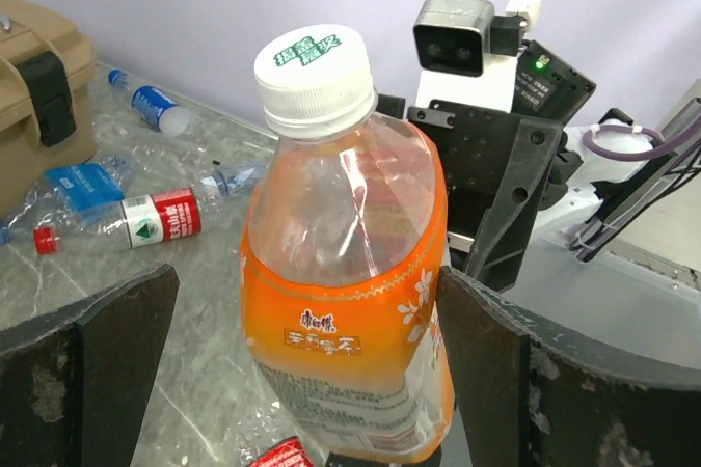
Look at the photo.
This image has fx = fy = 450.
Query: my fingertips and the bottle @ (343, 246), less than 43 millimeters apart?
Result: yep
